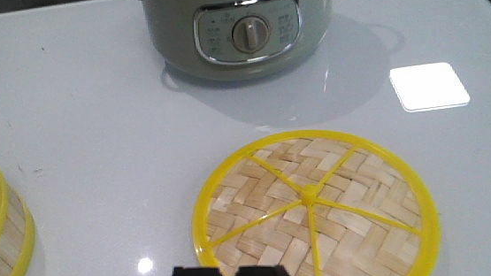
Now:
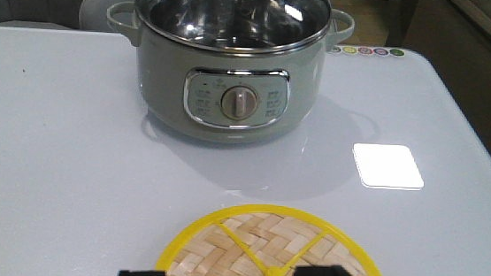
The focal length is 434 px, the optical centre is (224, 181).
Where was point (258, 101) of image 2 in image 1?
[270, 28]
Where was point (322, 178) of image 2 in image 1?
[348, 96]
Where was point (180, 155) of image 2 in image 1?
[203, 100]
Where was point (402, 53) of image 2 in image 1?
out of view
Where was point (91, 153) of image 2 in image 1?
[119, 114]
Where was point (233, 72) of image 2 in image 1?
[239, 3]
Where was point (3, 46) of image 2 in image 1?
[19, 30]
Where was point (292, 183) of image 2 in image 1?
[318, 107]
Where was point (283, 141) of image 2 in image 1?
[304, 68]
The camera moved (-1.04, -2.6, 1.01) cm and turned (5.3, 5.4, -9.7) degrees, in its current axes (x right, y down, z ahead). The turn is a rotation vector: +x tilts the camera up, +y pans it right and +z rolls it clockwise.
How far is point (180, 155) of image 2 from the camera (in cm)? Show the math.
Match in image 1: (203, 100)
Lens distortion: small
Corrected for the turn = (203, 100) rotated by (-5.3, -5.4, 9.7) degrees = (173, 135)
Parallax in y = 135 - 155 = -20 px
Pixels from centre = 135 - 181 = -46 px
Depth = (focal length * move down - pixels from centre * move ahead) / parallax = (434 * (-2.6) - (-46) * 1.01) / (-20) = (-1128.4 - (-46.46)) / (-20) = -1081.94 / (-20) = 54.1 cm
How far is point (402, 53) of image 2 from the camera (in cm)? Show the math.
Match in image 1: out of view, so can't triangulate
Depth ≈ 76.7 cm
